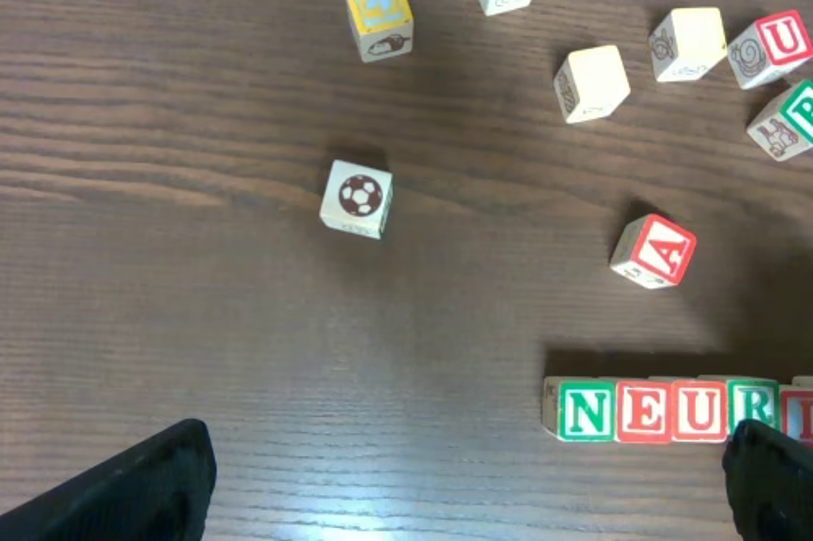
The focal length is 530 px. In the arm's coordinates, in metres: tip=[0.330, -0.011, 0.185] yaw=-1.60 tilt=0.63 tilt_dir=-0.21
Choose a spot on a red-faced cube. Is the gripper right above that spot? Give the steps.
Red-faced cube: pixel (659, 245)
Spot straight below the gripper: (414, 385)
Error right in the picture ≈ 0.125 m
Error up in the picture ≈ 0.075 m
Picture right, in the arm's axes = (cos(yaw), sin(yaw)) = (cos(-1.60), sin(-1.60)) = (-0.029, -1.000)
Picture up, in the arm's axes = (-sin(yaw), cos(yaw)) = (1.000, -0.029)
Move = error right × picture right + error up × picture up = 0.125 × (-0.029, -1.000) + 0.075 × (1.000, -0.029) = (0.071, -0.127) m
Goal = tip + move = (0.330, -0.011) + (0.071, -0.127) = (0.401, -0.138) m
Length of the move = √(0.071² + (-0.127)²) = 0.145 m
Lined up (within 0.02 m)? 0.145 ≥ 0.02, so no
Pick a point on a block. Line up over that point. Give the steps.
Block: pixel (686, 38)
Spot straight below the gripper: (414, 385)
Error right in the picture ≈ 0.147 m
Error up in the picture ≈ 0.194 m
Picture right, in the arm's axes = (cos(yaw), sin(yaw)) = (cos(-1.60), sin(-1.60)) = (-0.029, -1.000)
Picture up, in the arm's axes = (-sin(yaw), cos(yaw)) = (1.000, -0.029)
Move = error right × picture right + error up × picture up = 0.147 × (-0.029, -1.000) + 0.194 × (1.000, -0.029) = (0.190, -0.153) m
Goal = tip + move = (0.330, -0.011) + (0.190, -0.153) = (0.520, -0.164) m
Length of the move = √(0.190² + (-0.153)²) = 0.244 m
Lined up to begin with (within 0.02 m)? 0.244 ≥ 0.02, so no
